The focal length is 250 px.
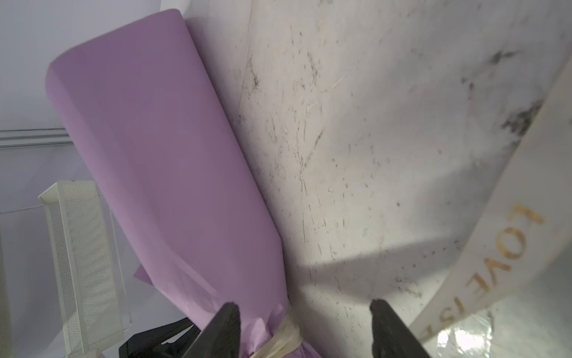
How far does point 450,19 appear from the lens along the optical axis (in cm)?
9.0

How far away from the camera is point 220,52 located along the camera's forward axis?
255 millimetres

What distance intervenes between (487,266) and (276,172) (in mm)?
148

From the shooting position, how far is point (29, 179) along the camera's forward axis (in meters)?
0.632

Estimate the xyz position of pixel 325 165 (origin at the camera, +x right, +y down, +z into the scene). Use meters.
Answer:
(0.026, -0.009, 0.159)

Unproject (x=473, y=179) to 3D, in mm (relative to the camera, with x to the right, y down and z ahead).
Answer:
(74, 0, 93)

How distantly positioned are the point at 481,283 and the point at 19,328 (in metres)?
0.810

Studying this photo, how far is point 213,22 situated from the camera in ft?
0.846

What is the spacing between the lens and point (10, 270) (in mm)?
566

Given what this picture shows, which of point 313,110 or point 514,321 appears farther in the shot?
point 313,110

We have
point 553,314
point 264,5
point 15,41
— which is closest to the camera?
point 553,314

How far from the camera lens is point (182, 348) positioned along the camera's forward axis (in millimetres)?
305

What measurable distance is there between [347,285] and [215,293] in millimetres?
85

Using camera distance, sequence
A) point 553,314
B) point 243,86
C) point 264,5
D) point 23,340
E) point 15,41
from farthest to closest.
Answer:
1. point 23,340
2. point 15,41
3. point 243,86
4. point 264,5
5. point 553,314

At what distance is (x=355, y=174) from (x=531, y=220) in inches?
3.00

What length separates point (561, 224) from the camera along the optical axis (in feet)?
0.245

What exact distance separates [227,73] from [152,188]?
0.451 ft

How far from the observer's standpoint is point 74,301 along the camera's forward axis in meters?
0.586

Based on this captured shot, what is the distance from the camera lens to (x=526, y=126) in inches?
3.05

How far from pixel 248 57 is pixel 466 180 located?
18.7 centimetres

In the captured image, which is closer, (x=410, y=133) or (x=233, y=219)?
(x=410, y=133)

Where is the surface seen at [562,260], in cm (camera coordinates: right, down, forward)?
(9.1, 2.5, 7.6)
